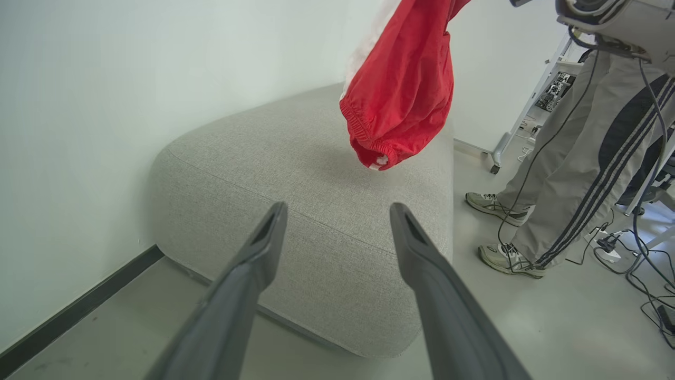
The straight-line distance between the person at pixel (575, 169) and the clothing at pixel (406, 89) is 68.5 centimetres.
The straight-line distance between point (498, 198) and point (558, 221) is 45.8 centimetres.
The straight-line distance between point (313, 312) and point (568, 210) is 76.3 centimetres.
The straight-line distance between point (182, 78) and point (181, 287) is 43.7 centimetres.
